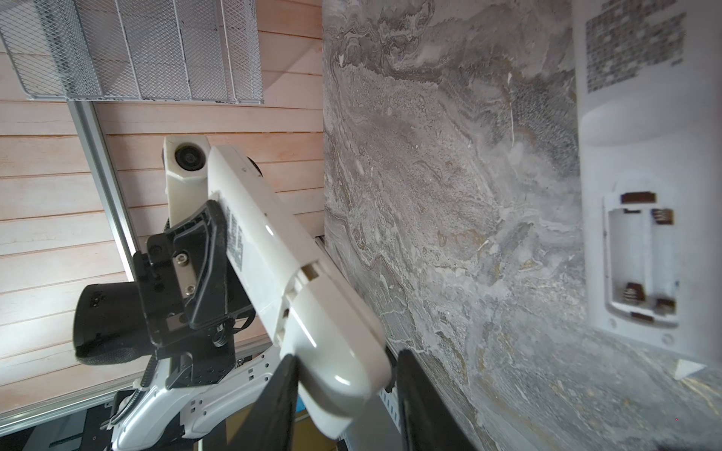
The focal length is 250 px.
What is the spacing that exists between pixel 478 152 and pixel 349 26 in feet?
1.019

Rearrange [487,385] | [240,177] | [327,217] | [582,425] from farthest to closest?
[327,217] → [487,385] → [582,425] → [240,177]

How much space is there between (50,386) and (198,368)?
655 mm

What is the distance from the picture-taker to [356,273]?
0.504 m

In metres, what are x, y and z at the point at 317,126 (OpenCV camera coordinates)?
(-0.110, -0.231, 0.621)

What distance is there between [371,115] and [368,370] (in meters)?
0.352

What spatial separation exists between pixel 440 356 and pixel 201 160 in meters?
0.318

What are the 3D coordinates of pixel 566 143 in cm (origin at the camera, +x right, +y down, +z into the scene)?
(13.0, -4.9, 16.9)

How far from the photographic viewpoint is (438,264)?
289mm

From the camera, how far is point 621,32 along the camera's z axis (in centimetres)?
12.8

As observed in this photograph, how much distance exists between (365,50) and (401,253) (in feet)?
0.910

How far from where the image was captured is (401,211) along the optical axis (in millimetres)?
338

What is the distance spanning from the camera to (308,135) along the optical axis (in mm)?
618

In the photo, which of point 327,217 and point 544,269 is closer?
point 544,269

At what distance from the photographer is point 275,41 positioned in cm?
51.8

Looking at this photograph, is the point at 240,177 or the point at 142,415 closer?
the point at 240,177

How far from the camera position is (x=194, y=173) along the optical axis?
192 mm

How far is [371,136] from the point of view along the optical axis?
379 millimetres

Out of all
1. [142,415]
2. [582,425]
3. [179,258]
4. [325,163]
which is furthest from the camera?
[325,163]

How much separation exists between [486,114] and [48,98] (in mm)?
584

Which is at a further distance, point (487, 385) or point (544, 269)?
point (487, 385)

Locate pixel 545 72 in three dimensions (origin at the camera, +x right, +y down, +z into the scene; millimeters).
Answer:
(120, -94, 173)

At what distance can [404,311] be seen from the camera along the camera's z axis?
36.8cm
